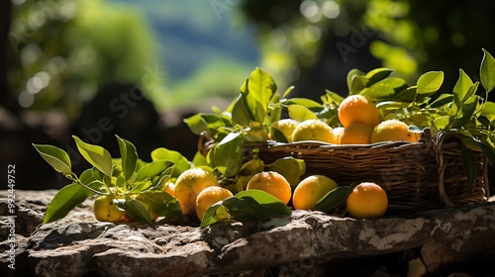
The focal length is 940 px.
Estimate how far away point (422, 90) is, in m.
1.473
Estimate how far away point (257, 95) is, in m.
1.516
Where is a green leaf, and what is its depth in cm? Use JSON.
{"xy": [257, 206], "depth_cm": 129.7}
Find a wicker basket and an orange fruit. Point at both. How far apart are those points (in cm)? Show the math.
Wicker basket: pixel (393, 168), depth ~ 137.5 cm
Orange fruit: pixel (311, 191), depth ~ 136.6 cm
Difference in the image plane ~ 12.5 cm
Depth difference = 137.5 - 136.6 = 0.9 cm
Straight-line distance = sqrt(difference in the image plane**2 + depth difference**2) = sqrt(12.5**2 + 0.9**2) = 12.5 cm
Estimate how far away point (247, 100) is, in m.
1.499
